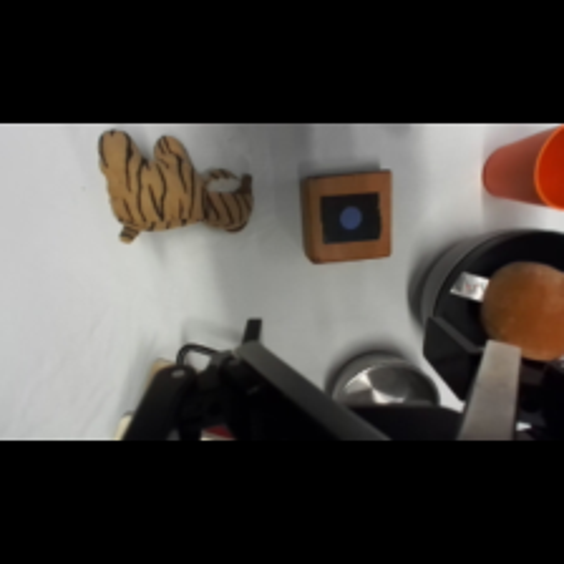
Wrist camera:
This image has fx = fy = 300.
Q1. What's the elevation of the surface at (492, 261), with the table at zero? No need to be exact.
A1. about 3cm

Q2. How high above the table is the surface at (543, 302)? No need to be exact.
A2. about 9cm

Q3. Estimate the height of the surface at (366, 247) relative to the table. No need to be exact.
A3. about 4cm

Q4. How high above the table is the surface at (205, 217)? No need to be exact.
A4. about 5cm

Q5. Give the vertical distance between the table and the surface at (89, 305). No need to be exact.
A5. about 0cm

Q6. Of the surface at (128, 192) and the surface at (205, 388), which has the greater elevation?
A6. the surface at (205, 388)

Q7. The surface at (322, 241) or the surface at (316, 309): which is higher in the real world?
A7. the surface at (322, 241)

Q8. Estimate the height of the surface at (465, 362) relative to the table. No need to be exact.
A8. about 25cm

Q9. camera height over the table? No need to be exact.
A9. about 35cm

